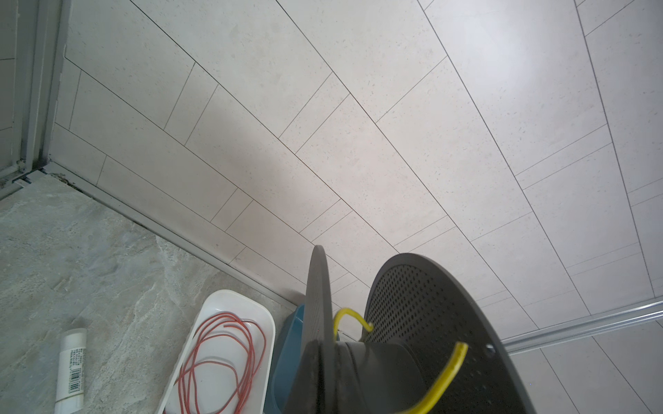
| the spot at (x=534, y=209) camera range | 44.5 cm |
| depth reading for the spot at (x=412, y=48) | 30.8 cm |
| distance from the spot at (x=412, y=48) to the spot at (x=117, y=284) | 58.1 cm |
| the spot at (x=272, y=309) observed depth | 61.1 cm |
